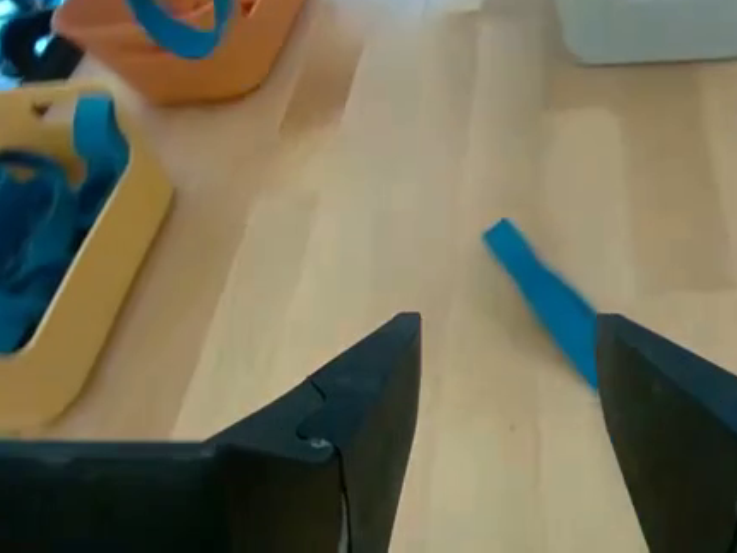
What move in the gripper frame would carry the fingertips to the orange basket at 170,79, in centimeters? 22.0cm to the left, 3.5cm up, 33.0cm forward
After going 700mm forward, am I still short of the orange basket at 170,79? No
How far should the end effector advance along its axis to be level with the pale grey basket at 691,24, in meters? 0.252m
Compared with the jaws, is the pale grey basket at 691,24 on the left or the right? Right
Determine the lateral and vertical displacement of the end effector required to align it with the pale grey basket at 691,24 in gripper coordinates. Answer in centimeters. 13.0cm to the right, 6.9cm up
